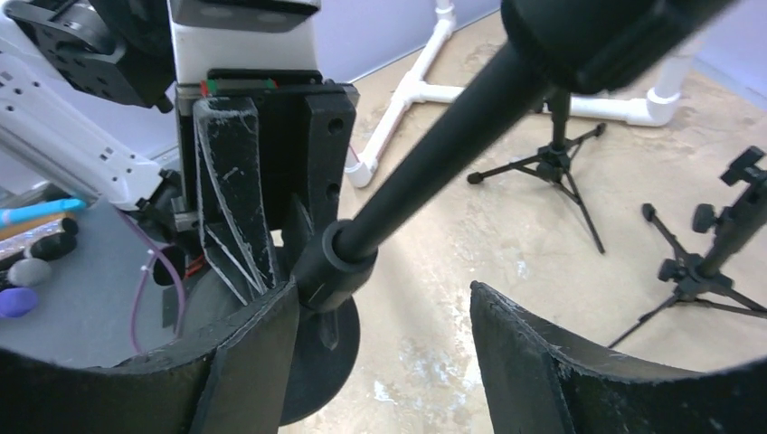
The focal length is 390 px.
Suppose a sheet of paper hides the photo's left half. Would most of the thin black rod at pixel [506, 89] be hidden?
No
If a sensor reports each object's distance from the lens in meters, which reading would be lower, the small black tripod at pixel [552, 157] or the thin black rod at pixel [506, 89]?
The thin black rod
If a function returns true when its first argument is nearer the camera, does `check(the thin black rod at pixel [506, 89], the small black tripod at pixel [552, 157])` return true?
Yes
